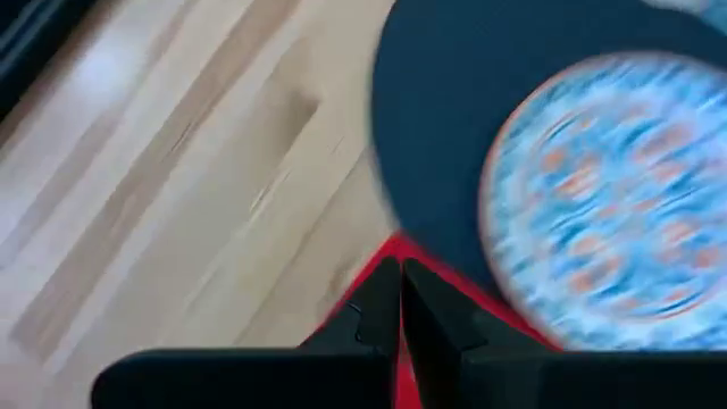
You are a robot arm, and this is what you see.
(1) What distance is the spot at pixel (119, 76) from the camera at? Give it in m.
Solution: 0.279 metres.
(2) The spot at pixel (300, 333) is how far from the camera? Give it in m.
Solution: 0.253 metres.
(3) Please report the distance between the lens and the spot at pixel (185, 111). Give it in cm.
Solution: 27.4 centimetres.
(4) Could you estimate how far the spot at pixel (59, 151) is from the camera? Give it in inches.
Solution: 10.7 inches.
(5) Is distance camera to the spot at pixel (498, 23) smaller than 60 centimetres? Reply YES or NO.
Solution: YES.
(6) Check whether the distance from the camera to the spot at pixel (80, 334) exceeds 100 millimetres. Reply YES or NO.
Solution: YES.
